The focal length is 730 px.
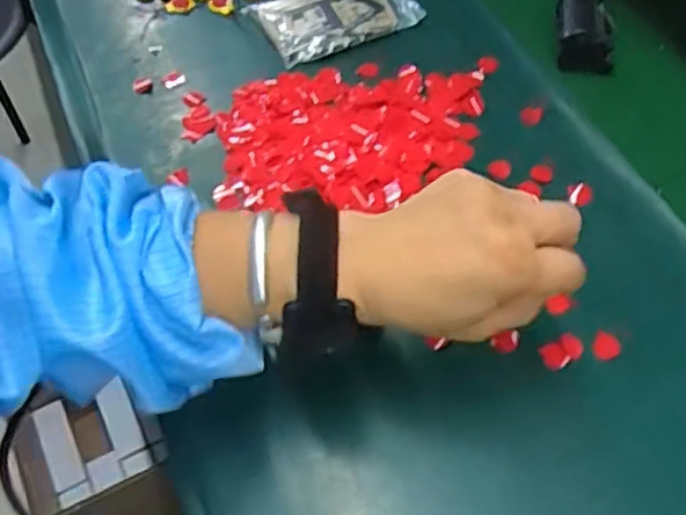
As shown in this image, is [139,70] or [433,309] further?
[139,70]

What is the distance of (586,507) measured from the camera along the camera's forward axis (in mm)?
386

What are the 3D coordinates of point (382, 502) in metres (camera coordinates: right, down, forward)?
(0.022, 0.130, 0.394)

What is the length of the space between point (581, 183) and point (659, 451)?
19.4cm

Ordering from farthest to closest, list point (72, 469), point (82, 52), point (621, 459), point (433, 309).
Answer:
1. point (72, 469)
2. point (82, 52)
3. point (621, 459)
4. point (433, 309)

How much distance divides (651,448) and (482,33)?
366 mm

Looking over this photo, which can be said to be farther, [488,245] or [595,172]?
[595,172]

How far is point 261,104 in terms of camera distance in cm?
57.3

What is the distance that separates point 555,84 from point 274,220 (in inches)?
12.76

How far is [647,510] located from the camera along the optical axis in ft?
1.25

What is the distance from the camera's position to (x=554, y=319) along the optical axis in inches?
17.57

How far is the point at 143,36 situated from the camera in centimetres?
64.9

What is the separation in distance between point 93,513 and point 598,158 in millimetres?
638

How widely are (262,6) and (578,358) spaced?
412 mm

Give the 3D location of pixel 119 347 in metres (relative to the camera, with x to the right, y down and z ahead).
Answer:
(-0.094, 0.037, 0.319)

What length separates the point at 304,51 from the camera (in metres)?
0.60

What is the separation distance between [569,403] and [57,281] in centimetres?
28.2

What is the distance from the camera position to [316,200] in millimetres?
373

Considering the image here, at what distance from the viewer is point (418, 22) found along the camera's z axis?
61.5cm

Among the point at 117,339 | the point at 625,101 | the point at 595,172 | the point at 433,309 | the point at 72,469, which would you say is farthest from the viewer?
the point at 72,469

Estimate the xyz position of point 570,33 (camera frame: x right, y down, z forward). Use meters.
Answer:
(0.182, -0.179, 0.560)

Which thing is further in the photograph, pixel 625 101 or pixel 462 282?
pixel 625 101

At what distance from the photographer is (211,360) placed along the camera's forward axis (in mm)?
348
